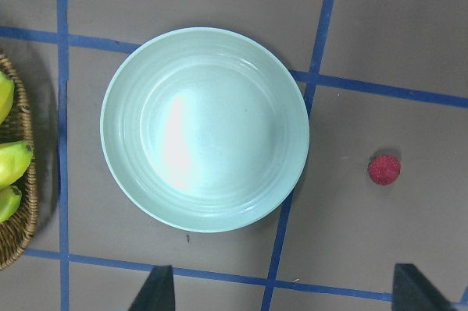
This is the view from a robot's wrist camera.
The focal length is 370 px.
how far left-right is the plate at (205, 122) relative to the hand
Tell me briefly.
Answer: Probably 6.7 cm to the left.
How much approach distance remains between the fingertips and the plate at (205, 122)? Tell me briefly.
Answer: Close to 22.1 cm.
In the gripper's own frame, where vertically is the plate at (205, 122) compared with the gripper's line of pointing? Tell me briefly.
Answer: 5.8 cm up in the wrist view.
